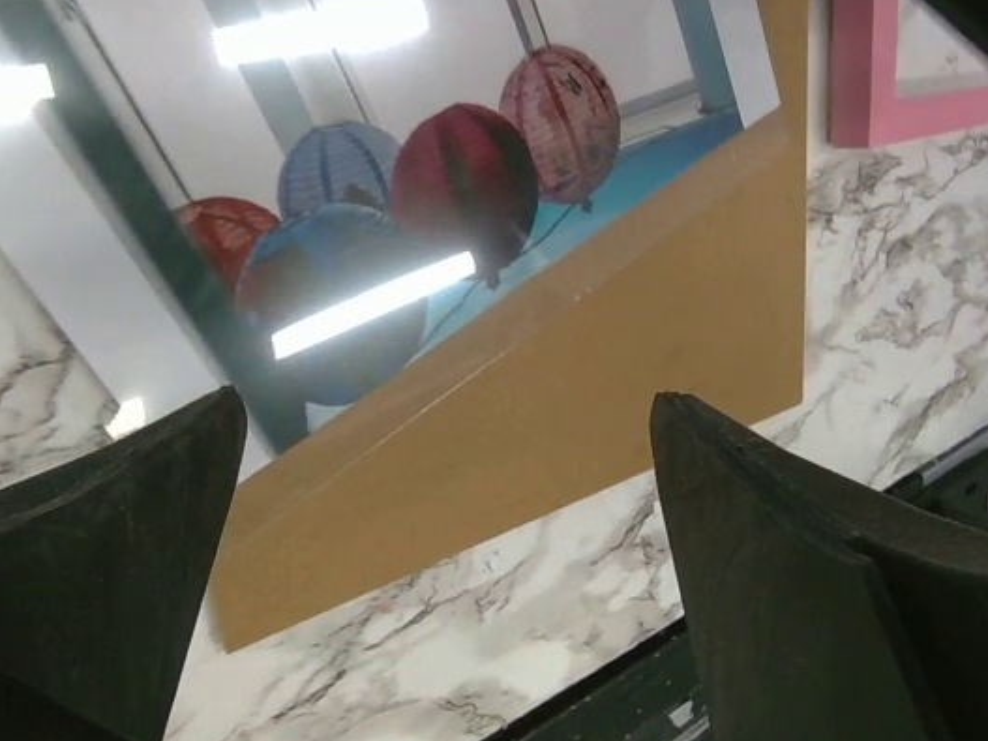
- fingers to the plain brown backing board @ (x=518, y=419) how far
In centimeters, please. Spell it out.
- Fifteen centimetres
